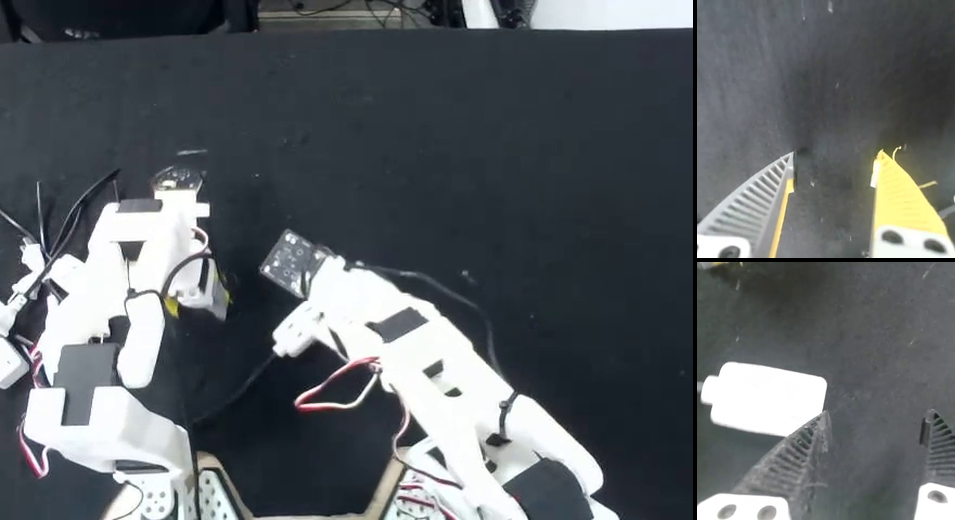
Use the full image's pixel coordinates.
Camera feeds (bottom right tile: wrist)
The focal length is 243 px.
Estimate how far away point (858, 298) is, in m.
0.146
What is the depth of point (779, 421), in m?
0.128
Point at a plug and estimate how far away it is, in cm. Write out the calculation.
Position in the image: (765, 399)
Edges: (745, 430), (758, 365)
Span in pixels = √((758 - 745)² + (430 - 365)²) = 66 px
Actual span ≈ 3.4 cm
Distance = focal length × actual span / span in pixels = 243 × 3.4 / 66 = 12.5 cm
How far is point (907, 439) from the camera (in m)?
0.153
